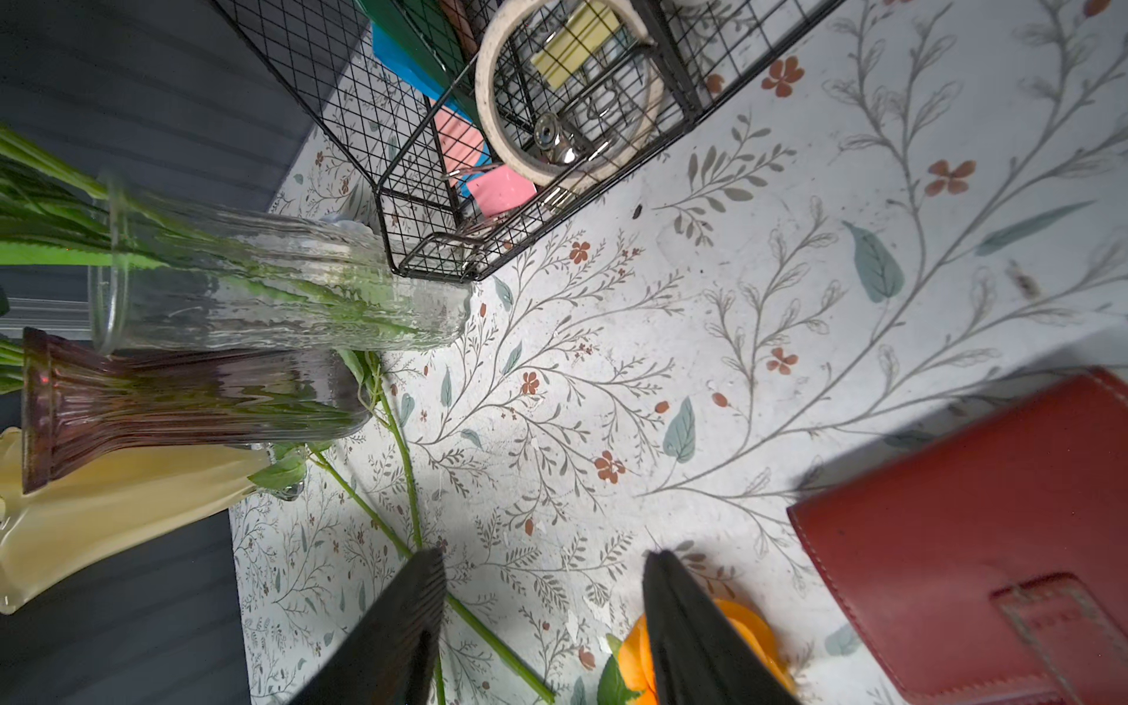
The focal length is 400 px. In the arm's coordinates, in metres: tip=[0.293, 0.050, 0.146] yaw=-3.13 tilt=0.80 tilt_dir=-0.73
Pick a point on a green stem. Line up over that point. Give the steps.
Green stem: at (511, 659)
Going straight down, the gripper lands at: (712, 458)
Offset right in the image ≈ -0.140 m
Offset up in the image ≈ -0.153 m
Image right, in the arm's axes = (cos(yaw), sin(yaw)) = (cos(-3.13), sin(-3.13)) = (-1.000, -0.012)
Image up, in the arm's axes = (-sin(yaw), cos(yaw)) = (0.012, -1.000)
Move = offset right × image right + offset up × image up = -0.140 × (-1.000, -0.012) + (-0.153) × (0.012, -1.000) = (0.138, 0.155) m
Target = tip + move = (0.293, 0.050) + (0.138, 0.155) = (0.431, 0.205) m
Length of the move = √(0.138² + 0.155²) = 0.208 m
Lined up before moving (within 0.02 m)? 0.208 ≥ 0.02, so no
